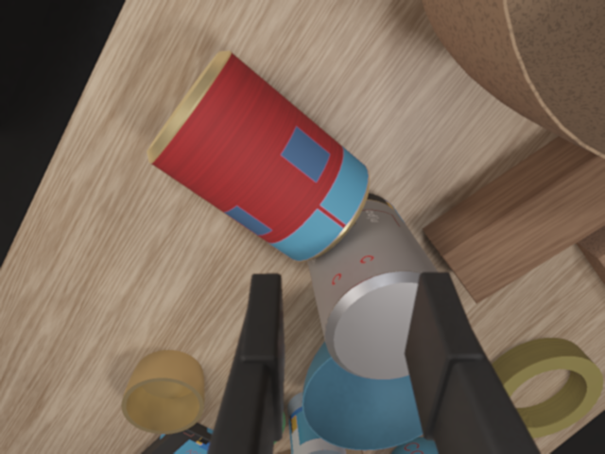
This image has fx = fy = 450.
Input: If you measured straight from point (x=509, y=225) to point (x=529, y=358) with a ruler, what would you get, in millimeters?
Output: 164 millimetres
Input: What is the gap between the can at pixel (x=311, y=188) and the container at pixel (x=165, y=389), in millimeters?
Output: 139 millimetres
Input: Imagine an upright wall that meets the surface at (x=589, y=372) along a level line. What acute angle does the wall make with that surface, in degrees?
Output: 90 deg
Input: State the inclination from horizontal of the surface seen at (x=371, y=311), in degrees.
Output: 0 deg
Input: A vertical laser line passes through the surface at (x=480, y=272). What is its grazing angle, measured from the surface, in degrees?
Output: 90 deg
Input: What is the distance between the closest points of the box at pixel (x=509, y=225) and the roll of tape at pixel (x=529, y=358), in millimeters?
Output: 111 millimetres
